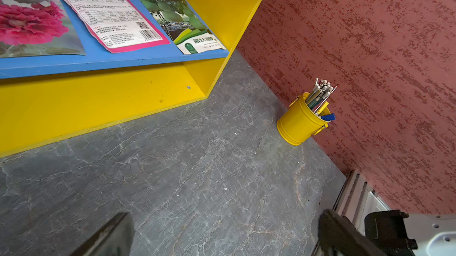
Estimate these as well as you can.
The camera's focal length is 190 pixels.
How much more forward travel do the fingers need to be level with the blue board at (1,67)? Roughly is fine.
12cm
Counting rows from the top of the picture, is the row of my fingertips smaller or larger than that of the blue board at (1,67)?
larger
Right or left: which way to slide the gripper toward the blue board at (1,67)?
left
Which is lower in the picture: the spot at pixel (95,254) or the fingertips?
the spot at pixel (95,254)
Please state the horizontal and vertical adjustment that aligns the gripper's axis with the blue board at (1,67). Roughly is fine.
left by 21cm / up by 4cm
